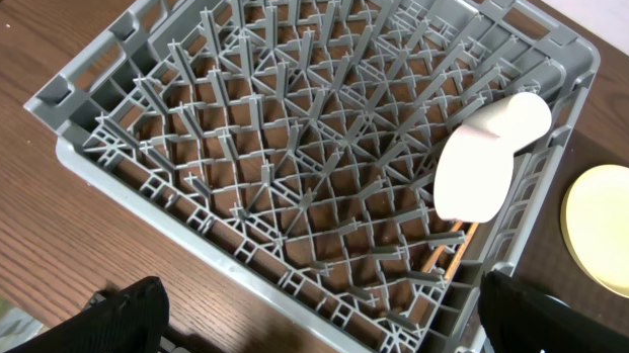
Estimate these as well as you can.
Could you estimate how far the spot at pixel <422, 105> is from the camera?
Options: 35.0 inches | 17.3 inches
17.3 inches
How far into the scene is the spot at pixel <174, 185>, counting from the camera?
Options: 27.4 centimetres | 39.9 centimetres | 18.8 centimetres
39.9 centimetres
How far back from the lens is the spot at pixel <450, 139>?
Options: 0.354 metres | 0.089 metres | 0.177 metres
0.354 metres
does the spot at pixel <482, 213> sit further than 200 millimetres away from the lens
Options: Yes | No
Yes
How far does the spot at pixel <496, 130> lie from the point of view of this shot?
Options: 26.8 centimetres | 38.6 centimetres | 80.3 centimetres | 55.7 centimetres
38.6 centimetres
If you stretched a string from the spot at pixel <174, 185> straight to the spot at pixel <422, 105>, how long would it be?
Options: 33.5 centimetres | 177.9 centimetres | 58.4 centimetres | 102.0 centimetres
33.5 centimetres
